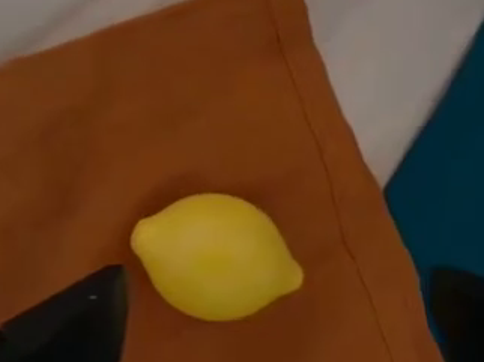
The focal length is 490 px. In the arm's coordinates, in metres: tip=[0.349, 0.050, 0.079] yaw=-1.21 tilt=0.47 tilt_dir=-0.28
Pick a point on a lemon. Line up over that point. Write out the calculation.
Lemon: pixel (215, 256)
Spot straight below the gripper: (222, 271)
Error right in the image ≈ -0.003 m
Error up in the image ≈ 0.006 m
Image right, in the arm's axes = (cos(yaw), sin(yaw)) = (cos(-1.21), sin(-1.21)) = (0.353, -0.936)
Image up, in the arm's axes = (-sin(yaw), cos(yaw)) = (0.936, 0.353)
Move = error right × image right + error up × image up = -0.003 × (0.353, -0.936) + 0.006 × (0.936, 0.353) = (0.005, 0.005) m
Goal = tip + move = (0.349, 0.050) + (0.005, 0.005) = (0.354, 0.055) m
Length of the move = √(0.005² + 0.005²) = 0.007 m
Already lined up (within 0.02 m)? 0.007 < 0.02, so yes
